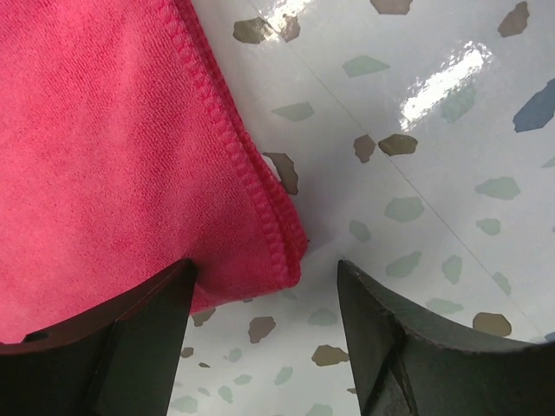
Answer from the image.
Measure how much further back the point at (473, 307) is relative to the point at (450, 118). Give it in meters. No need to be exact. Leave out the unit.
0.03
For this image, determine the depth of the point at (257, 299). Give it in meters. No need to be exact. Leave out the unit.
0.17
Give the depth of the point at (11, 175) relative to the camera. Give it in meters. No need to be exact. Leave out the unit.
0.14
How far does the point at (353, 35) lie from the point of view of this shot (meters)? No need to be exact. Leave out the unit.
0.11
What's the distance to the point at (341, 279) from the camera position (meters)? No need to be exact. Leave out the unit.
0.14
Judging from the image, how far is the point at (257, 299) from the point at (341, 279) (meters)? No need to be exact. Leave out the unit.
0.04
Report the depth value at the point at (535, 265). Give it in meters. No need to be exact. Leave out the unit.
0.14
